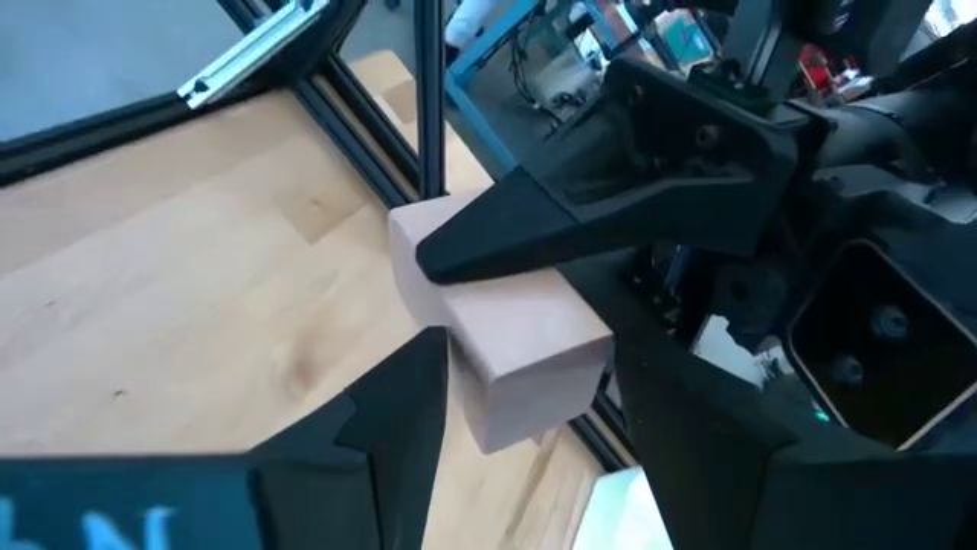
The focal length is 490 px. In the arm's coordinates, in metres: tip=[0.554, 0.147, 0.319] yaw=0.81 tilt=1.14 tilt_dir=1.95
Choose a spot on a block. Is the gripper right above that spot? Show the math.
Block: at (530, 344)
Where the gripper would land: (533, 354)
Gap right in the image ≈ -0.004 m
Gap up in the image ≈ 0.000 m
Image right, in the arm's axes = (cos(yaw), sin(yaw)) = (cos(0.81), sin(0.81)) = (0.689, 0.724)
Image up, in the arm's axes = (-sin(yaw), cos(yaw)) = (-0.724, 0.689)
Move = gap right × image right + gap up × image up = -0.004 × (0.689, 0.724) + 0.000 × (-0.724, 0.689) = (-0.003, -0.003) m
Goal = tip + move = (0.554, 0.147) + (-0.003, -0.003) = (0.551, 0.144) m
Distance to move = √((-0.003)² + (-0.003)²) = 0.004 m
Lined up (within 0.02 m)? 0.004 < 0.02, so yes
